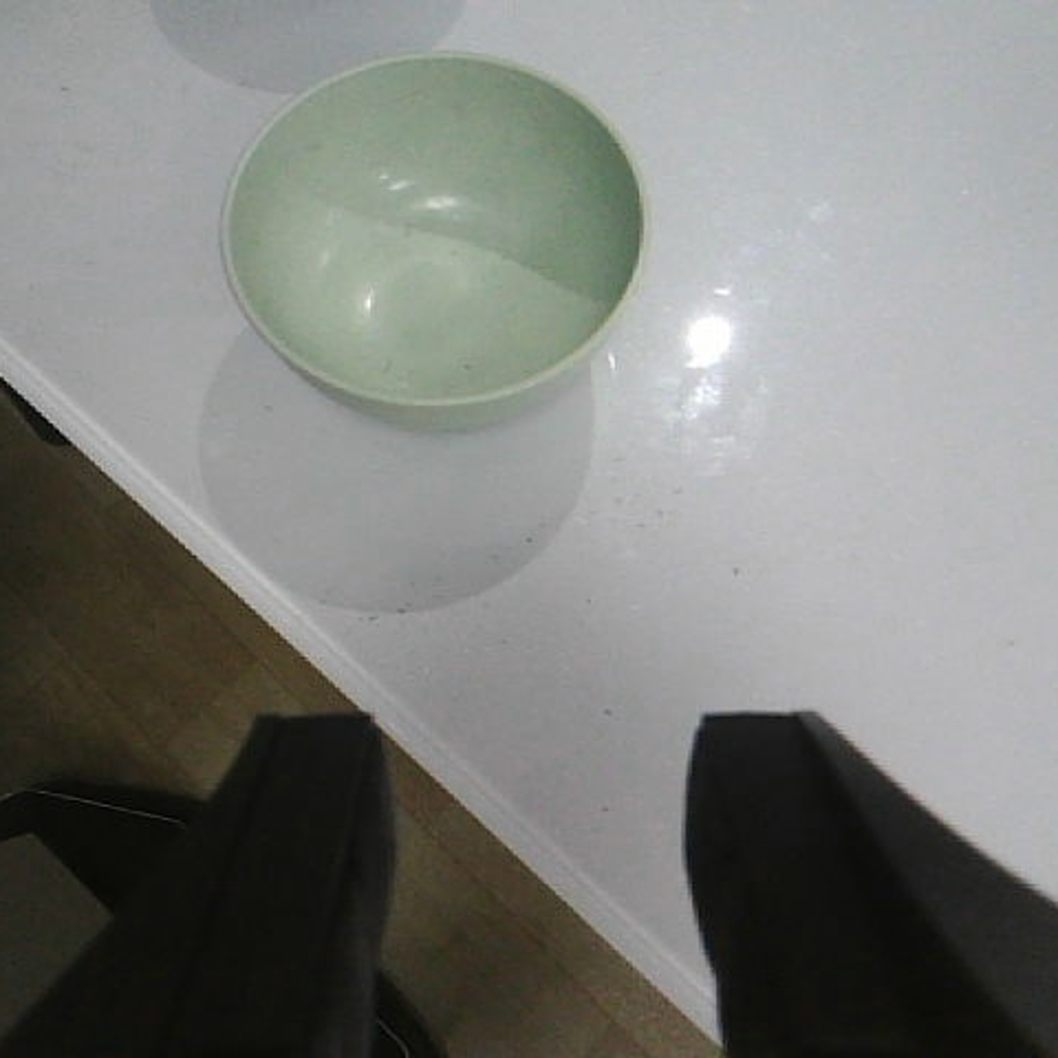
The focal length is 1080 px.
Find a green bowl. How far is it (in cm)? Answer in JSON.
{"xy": [435, 219], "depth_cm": 41.6}
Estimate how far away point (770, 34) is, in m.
0.471
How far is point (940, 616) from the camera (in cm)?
36.7
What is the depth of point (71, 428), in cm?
38.7
